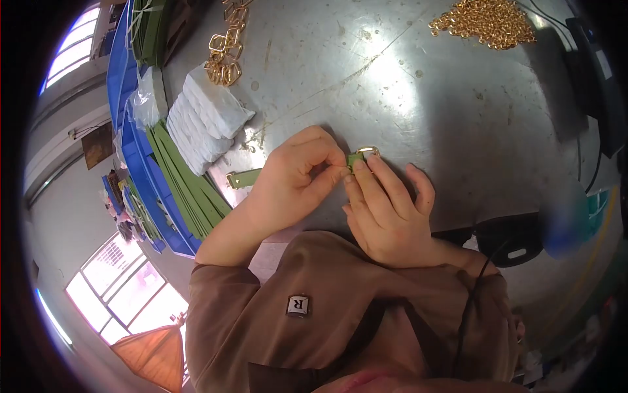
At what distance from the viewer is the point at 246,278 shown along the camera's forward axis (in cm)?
25.7

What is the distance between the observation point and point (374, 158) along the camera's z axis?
220 mm

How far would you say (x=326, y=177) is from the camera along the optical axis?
0.719ft

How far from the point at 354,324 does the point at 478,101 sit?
0.260 m

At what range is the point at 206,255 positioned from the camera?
261mm

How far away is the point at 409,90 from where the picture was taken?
179 mm

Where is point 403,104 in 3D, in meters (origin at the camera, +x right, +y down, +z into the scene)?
(0.077, -0.097, 0.189)

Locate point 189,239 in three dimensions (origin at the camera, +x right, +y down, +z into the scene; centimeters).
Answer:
(-40.8, 12.8, 45.9)

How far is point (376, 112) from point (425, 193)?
103 millimetres

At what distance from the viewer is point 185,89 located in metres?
0.239

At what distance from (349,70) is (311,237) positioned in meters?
0.233

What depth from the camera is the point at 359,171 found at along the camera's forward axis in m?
0.225

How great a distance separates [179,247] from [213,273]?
629mm

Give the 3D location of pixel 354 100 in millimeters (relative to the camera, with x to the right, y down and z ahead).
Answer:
(25, -106, 206)

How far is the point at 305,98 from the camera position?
0.225 meters

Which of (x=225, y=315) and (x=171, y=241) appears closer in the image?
(x=225, y=315)

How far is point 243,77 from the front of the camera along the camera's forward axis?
23.8 centimetres

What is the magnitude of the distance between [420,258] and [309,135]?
0.649 feet

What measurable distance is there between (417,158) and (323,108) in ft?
0.411
